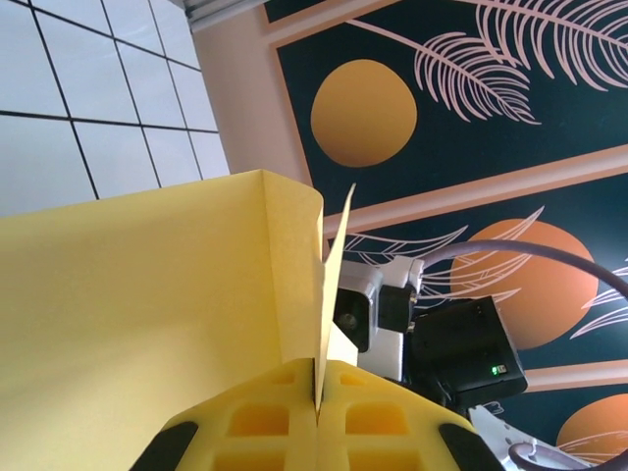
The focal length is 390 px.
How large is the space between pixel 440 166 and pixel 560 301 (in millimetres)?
306

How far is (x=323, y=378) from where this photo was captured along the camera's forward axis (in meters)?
0.074

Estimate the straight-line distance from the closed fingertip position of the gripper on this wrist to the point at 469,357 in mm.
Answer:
197

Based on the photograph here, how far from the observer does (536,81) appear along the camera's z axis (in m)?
0.599

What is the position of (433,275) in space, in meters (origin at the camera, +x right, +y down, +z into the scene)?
(0.215, 0.067, 0.689)

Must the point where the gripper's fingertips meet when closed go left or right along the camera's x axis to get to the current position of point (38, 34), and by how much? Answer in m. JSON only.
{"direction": "left", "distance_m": 0.247}

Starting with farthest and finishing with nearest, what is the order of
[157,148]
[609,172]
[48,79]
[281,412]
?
[609,172], [157,148], [48,79], [281,412]

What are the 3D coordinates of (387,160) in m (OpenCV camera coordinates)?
(0.130, -0.134, 0.674)

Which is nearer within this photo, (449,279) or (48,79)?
(48,79)

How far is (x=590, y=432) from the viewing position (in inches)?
27.09

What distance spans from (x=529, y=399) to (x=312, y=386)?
2.547 ft

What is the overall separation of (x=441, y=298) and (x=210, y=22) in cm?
64.1

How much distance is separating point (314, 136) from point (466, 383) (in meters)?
0.524

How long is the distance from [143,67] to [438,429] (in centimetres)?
53.8

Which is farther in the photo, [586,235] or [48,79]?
[586,235]

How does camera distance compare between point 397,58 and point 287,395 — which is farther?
point 397,58

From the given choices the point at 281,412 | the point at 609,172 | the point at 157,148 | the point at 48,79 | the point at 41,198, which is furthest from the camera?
the point at 609,172

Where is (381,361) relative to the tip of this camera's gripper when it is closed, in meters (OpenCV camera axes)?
(0.043, 0.045, 0.154)

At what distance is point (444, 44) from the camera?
24.35 inches

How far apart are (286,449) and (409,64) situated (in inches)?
26.77

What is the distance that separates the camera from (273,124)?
2.306 feet

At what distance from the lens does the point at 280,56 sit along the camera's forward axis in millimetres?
678

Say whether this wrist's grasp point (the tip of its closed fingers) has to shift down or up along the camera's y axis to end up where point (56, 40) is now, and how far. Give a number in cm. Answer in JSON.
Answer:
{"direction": "up", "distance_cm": 21.9}

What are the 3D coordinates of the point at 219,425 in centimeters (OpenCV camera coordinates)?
(-1.5, 3.1, 6.3)

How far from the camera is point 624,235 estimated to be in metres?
0.608

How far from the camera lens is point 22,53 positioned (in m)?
0.325

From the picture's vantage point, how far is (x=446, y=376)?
262mm
